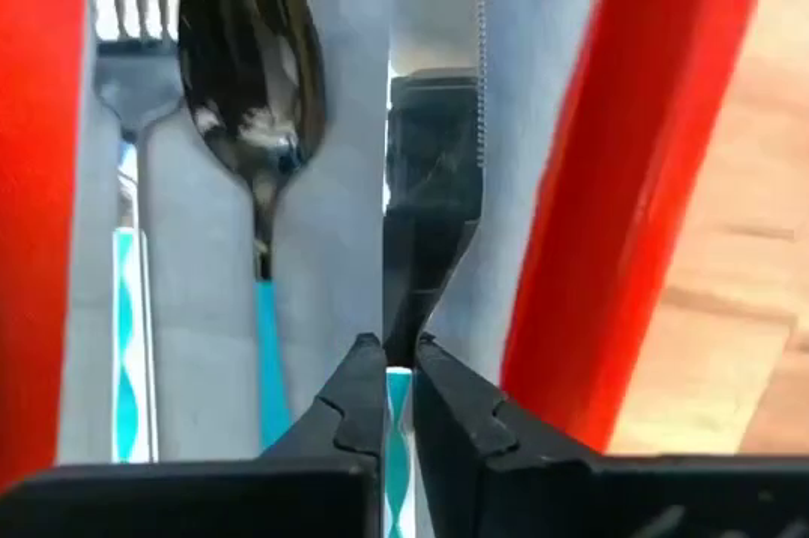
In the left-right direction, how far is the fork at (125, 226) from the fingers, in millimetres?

73 millimetres left, approximately.

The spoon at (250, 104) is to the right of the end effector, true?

no

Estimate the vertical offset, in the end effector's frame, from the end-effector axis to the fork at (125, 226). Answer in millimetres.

For the arm to point straight at the fork at (125, 226), its up/down shift in the gripper frame is 21 millimetres up.

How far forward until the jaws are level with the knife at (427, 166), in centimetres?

0.7 centimetres forward.

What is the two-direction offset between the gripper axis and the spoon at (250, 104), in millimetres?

Move the gripper 36 millimetres left and 52 millimetres up.

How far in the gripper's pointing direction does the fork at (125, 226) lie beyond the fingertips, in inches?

Approx. 1.2 inches.

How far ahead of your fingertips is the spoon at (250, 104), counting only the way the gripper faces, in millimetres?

28 millimetres forward.

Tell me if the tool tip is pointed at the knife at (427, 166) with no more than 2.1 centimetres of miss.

no

